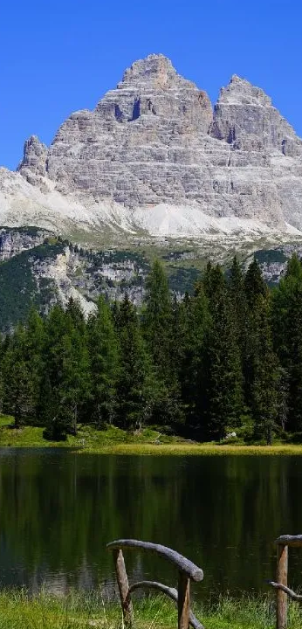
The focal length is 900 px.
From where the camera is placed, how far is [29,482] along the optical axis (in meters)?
64.6

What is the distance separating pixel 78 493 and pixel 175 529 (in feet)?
52.0

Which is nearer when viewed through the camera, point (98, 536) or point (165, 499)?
point (98, 536)

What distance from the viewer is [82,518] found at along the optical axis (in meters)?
48.7

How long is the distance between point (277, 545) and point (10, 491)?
45.4 m

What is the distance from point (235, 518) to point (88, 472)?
26.6 meters

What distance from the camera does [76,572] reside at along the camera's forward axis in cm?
3465

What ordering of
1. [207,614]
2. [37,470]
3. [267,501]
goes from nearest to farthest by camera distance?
[207,614] → [267,501] → [37,470]

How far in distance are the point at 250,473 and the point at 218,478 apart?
4941mm

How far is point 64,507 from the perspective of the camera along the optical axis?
53.0 metres

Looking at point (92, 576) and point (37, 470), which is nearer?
point (92, 576)

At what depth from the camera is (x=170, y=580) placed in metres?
33.4

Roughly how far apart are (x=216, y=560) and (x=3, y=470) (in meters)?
38.9

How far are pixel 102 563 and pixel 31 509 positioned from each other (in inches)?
636

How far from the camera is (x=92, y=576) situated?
33838mm

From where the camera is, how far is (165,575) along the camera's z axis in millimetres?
34229

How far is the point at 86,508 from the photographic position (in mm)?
52109

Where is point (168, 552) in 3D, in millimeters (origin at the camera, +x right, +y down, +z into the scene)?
(266, 3547, 13401)

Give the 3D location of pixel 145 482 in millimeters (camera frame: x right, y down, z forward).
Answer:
(-417, 12369, 66202)

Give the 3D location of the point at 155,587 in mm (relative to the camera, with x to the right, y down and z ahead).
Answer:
(79, 4504, 14833)

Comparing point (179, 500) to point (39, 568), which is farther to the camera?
point (179, 500)

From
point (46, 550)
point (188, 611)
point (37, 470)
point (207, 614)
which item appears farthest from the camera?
point (37, 470)

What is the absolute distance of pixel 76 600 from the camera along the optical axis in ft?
76.3
